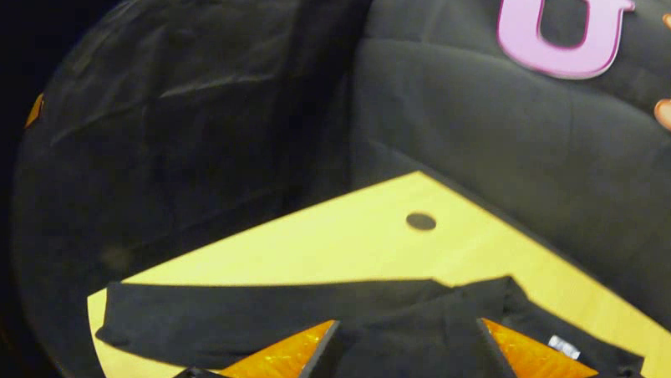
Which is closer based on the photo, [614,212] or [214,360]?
[214,360]

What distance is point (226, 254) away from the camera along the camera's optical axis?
0.374 metres

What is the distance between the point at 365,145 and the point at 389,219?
0.468 metres

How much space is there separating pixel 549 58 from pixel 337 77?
61.7cm

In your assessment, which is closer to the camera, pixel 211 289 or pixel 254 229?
pixel 211 289

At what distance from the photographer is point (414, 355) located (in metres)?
0.215

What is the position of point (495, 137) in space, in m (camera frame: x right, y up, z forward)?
(0.327, 0.141, 0.510)

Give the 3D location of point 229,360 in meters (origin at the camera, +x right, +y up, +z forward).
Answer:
(-0.124, -0.184, 0.215)

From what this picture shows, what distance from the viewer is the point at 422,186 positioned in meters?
0.584

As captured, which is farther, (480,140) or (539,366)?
(480,140)

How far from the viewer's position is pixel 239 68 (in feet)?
2.117

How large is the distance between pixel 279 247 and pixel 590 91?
60.6 cm

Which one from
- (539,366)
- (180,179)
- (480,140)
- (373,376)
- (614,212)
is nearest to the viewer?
(539,366)

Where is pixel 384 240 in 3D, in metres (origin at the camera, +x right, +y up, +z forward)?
(0.075, -0.088, 0.410)

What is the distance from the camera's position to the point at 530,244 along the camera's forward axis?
0.391 metres

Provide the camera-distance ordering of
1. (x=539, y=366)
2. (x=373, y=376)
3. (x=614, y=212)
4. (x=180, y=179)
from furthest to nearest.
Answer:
(x=180, y=179)
(x=614, y=212)
(x=373, y=376)
(x=539, y=366)

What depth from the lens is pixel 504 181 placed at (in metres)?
0.513

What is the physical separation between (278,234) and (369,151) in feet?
1.746

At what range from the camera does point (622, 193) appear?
0.929 ft

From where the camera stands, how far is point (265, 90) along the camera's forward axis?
2.382 feet

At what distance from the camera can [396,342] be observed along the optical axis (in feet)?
0.755

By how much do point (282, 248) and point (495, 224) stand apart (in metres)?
0.381

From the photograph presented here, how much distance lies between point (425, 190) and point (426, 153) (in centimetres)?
16.0
